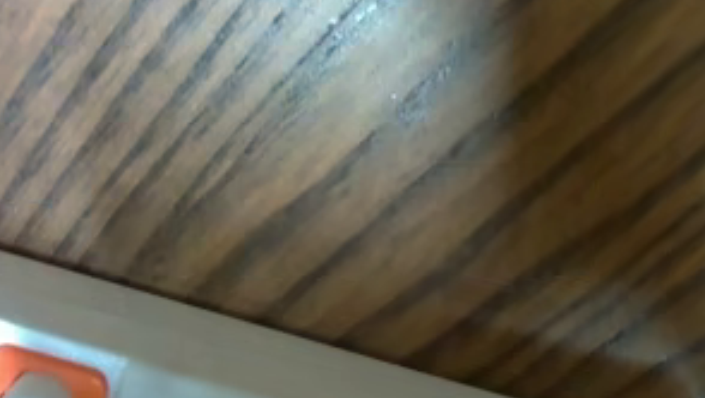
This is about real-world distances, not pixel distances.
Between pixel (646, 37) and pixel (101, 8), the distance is 68 millimeters.
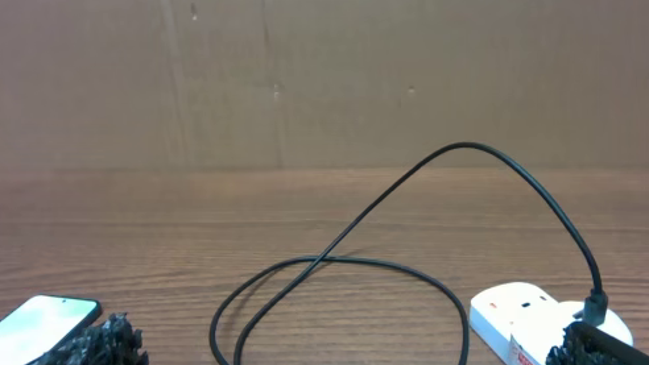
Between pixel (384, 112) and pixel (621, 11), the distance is 319 millimeters.
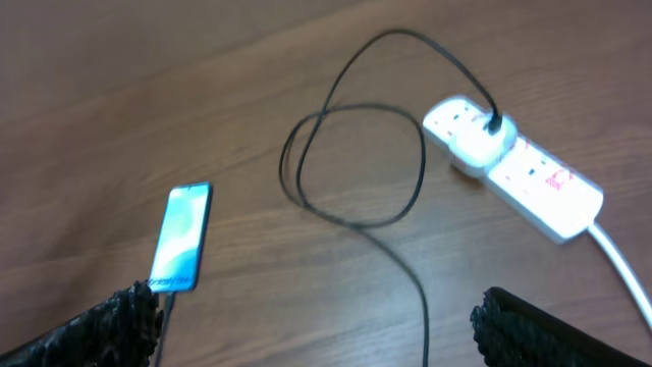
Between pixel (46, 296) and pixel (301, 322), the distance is 423 millimeters.
